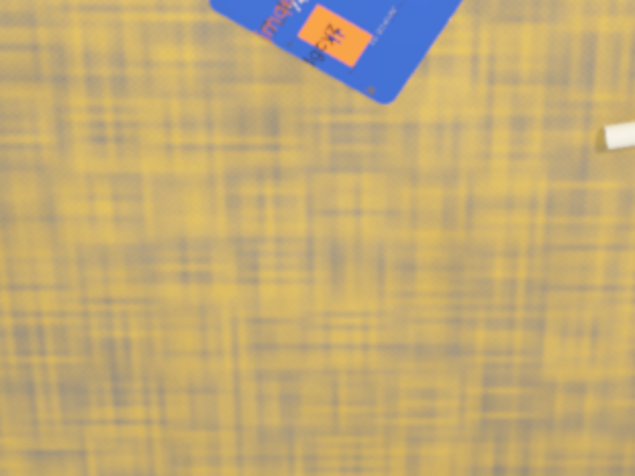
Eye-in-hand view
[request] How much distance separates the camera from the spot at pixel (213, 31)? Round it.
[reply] Its depth is about 38 cm.
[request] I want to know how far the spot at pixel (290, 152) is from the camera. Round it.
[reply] 39 cm or so.
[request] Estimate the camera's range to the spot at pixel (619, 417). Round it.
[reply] It's roughly 43 cm from the lens.
